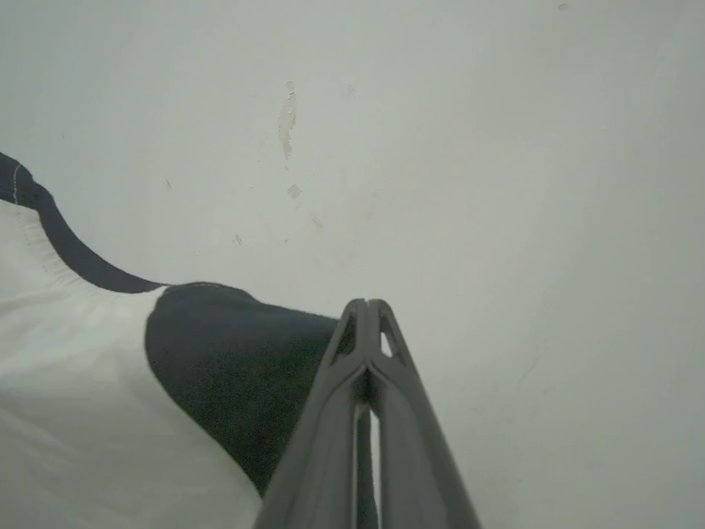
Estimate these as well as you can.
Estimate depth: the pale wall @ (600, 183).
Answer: 35.5 cm
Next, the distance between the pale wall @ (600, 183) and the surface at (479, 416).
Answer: 28.1 cm
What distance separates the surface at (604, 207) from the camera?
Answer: 34.9 cm
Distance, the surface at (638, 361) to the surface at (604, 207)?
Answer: 15.8 cm
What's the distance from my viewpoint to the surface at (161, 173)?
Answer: 45.6 cm
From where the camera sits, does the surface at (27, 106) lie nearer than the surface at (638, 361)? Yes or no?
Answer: no
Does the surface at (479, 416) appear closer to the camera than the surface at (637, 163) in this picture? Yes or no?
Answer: no
